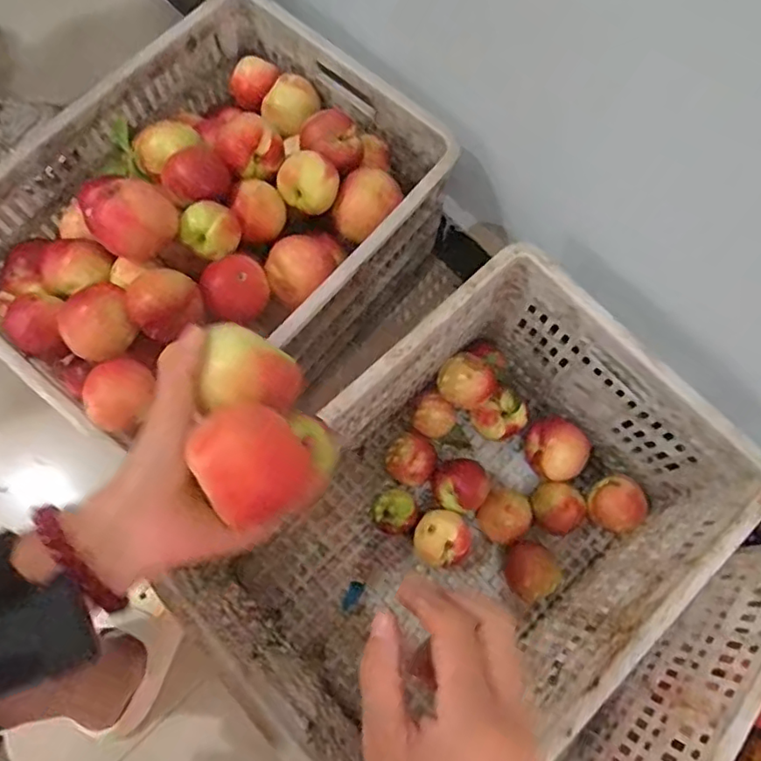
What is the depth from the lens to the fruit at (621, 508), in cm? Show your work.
Edge pixels: (586, 505), (649, 505)
True size across the view ≈ 7.6 cm
Size in the image = 649 - 586 = 63 px
Focal length ≈ 590 px
Depth = focal length * true size / size in the image = 590 * 7.6 / 63 = 71.2 cm
